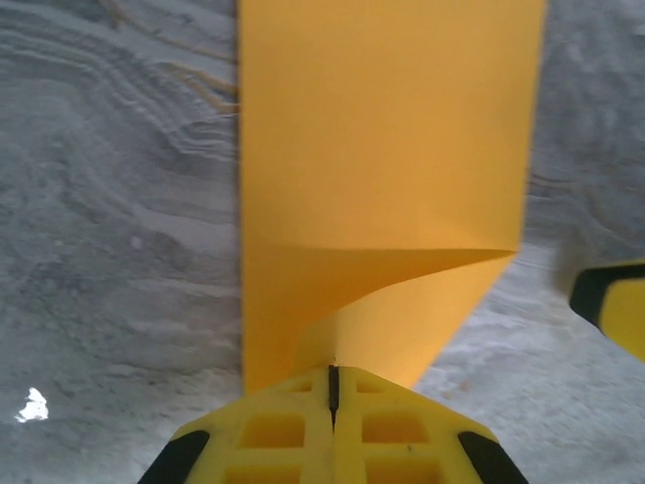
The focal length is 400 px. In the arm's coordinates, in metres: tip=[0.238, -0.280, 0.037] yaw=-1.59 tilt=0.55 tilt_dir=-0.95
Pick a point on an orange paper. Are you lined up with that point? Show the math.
Orange paper: pixel (383, 151)
Spot straight below the gripper: (308, 366)
Error right in the image ≈ 0.022 m
Error up in the image ≈ 0.057 m
Image right, in the arm's axes = (cos(yaw), sin(yaw)) = (cos(-1.59), sin(-1.59)) = (-0.019, -1.000)
Image up, in the arm's axes = (-sin(yaw), cos(yaw)) = (1.000, -0.019)
Move = error right · image right + error up · image up = 0.022 · (-0.019, -1.000) + 0.057 · (1.000, -0.019) = (0.057, -0.023) m
Target = tip + move = (0.238, -0.280) + (0.057, -0.023) = (0.295, -0.303) m
Distance to move = √(0.057² + (-0.023)²) = 0.061 m
Lined up (within 0.02 m)? 0.061 ≥ 0.02, so no
